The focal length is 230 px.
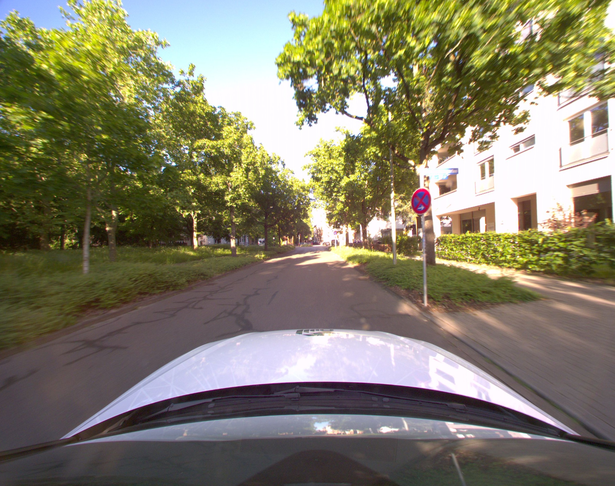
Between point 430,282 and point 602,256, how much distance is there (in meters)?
4.82

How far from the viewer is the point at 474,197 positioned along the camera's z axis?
17.1 m

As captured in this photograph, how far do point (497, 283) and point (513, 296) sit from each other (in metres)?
0.45

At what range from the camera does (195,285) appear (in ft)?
29.6

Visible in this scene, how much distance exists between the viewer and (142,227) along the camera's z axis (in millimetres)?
23588

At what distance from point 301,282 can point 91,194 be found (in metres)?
6.89

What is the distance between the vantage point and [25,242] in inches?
835

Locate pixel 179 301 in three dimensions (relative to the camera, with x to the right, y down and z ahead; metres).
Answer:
(-3.89, 1.73, 6.74)

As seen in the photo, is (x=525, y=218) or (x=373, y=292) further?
(x=525, y=218)

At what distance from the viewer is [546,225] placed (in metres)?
8.57

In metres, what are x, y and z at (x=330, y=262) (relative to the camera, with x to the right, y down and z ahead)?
(1.45, 1.55, 17.70)

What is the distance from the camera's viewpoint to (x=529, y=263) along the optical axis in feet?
27.5

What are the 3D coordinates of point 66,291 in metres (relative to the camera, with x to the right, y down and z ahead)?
(-5.71, 1.15, 5.36)

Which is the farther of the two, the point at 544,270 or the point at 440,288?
the point at 544,270

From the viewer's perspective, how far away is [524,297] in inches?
204

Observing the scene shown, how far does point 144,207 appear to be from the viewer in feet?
25.1

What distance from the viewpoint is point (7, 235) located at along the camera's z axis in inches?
297

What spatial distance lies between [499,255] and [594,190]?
4927 millimetres

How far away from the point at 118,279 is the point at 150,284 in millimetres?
1293

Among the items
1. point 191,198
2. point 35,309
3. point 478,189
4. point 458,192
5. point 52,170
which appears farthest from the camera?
point 458,192

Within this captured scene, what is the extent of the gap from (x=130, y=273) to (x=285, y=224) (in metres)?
31.4

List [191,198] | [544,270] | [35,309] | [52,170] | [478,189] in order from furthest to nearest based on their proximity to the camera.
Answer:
1. [478,189]
2. [191,198]
3. [544,270]
4. [52,170]
5. [35,309]

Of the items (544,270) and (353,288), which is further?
(544,270)
